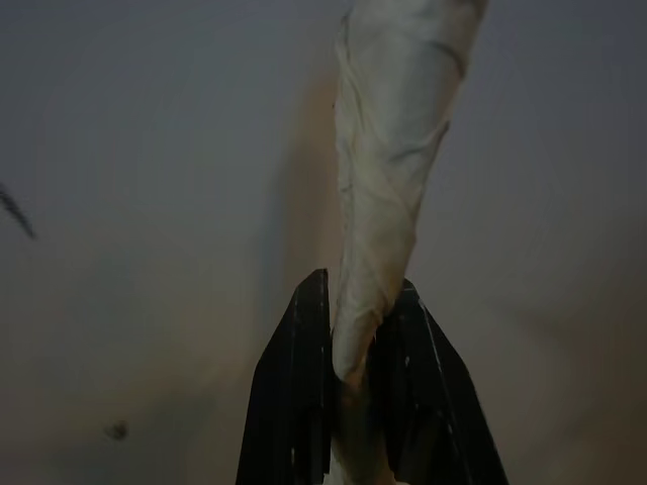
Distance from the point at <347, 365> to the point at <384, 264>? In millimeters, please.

20 mm

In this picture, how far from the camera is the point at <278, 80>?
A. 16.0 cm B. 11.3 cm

A.

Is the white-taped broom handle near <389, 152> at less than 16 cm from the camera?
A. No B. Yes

B.

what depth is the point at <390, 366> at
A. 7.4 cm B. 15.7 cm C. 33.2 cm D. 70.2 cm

A.

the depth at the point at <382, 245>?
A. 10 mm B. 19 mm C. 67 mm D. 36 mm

C.

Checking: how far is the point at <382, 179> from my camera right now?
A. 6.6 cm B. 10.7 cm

A.

